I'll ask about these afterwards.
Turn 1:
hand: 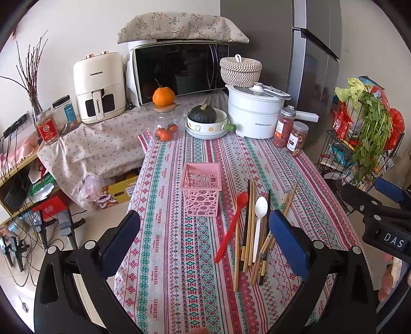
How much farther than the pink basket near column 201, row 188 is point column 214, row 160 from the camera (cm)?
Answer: 21.8
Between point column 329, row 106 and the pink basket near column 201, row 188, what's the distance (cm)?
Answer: 143.6
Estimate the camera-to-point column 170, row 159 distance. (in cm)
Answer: 49.8
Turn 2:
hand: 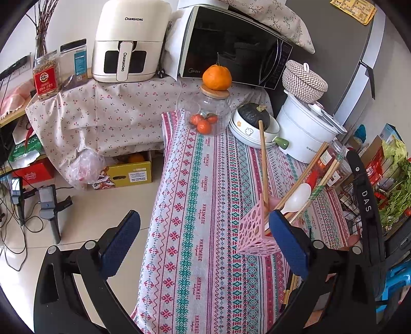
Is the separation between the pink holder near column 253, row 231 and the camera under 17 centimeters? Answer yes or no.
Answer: No.
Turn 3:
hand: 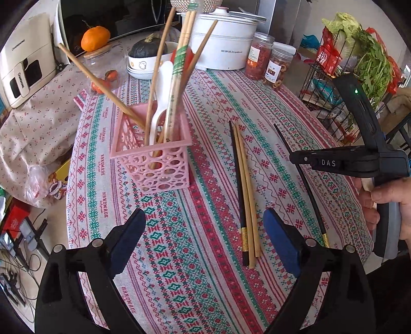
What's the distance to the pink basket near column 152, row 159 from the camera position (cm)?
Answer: 14.9
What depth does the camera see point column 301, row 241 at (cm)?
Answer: 6.7
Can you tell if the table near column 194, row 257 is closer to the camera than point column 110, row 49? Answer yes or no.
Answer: Yes.
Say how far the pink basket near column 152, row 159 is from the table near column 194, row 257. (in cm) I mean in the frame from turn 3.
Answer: 12.7
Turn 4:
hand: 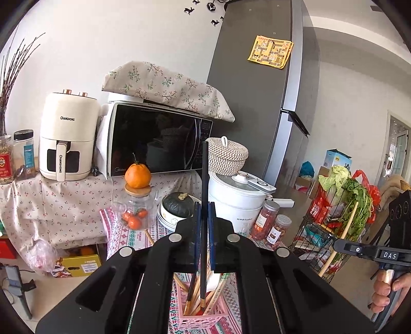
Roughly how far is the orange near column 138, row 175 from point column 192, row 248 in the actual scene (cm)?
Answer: 38.9
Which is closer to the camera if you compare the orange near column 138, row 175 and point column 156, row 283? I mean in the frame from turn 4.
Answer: point column 156, row 283
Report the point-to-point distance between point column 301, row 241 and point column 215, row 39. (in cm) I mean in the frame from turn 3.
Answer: 43.8
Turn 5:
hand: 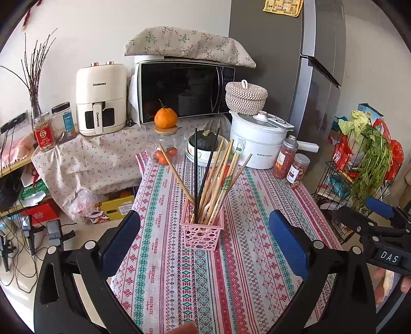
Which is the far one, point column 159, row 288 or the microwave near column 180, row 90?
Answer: microwave near column 180, row 90
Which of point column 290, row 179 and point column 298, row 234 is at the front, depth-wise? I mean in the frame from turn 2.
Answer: point column 298, row 234
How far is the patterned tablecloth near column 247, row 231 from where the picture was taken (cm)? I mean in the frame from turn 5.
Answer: 36.7
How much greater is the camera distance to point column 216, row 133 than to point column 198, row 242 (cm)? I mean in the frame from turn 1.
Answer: 25.0
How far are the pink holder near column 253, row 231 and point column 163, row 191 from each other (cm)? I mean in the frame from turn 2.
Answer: 19.0
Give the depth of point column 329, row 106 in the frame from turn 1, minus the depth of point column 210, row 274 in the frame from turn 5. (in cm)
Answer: 72.9
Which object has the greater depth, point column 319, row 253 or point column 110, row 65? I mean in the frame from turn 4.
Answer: point column 110, row 65
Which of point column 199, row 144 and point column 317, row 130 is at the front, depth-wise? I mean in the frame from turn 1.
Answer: point column 199, row 144
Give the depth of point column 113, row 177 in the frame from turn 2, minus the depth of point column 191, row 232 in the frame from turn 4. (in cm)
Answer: 46.8
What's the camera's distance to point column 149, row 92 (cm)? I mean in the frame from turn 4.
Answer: 43.1
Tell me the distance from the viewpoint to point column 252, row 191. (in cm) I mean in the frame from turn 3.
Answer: 21.9
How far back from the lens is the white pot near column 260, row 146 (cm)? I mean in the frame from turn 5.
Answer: 52.1
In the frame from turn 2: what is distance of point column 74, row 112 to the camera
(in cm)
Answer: 33.9
